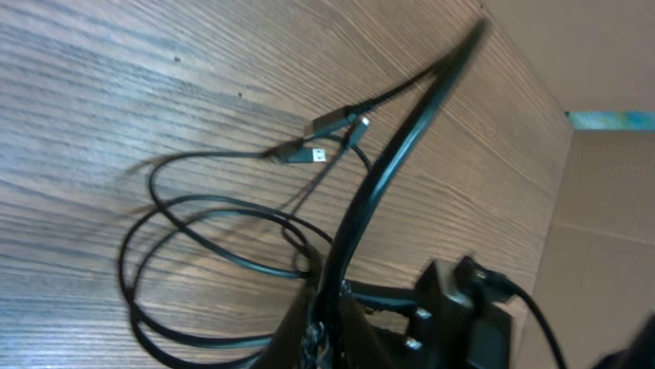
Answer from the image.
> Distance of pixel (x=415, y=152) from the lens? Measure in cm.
42.4 cm
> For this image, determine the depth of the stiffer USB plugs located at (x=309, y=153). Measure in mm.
327 mm
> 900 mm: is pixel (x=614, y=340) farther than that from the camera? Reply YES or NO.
NO
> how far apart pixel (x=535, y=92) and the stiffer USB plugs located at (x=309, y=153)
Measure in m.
0.491 m
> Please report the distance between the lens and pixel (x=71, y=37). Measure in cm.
21.3 cm
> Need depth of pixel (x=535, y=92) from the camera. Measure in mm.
600 mm
